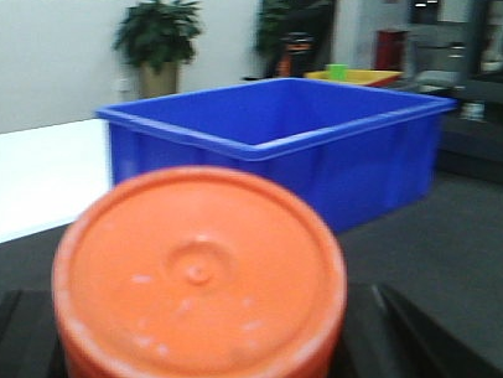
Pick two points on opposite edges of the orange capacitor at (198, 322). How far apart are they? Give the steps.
Actual size ≈ 4.2 cm
Edge pixels: (56, 322), (342, 322)
Size in the image = 342 − 56 = 286 px
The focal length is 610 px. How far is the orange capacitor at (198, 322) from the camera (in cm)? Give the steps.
Depth = focal length × actual size / size in the image = 610 × 4.2 / 286 = 9.0 cm
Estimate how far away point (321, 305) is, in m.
0.093
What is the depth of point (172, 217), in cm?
10.6
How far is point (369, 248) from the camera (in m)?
0.831
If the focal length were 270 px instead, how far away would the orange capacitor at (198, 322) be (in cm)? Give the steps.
Depth = focal length × actual size / size in the image = 270 × 4.2 / 286 = 4.0 cm
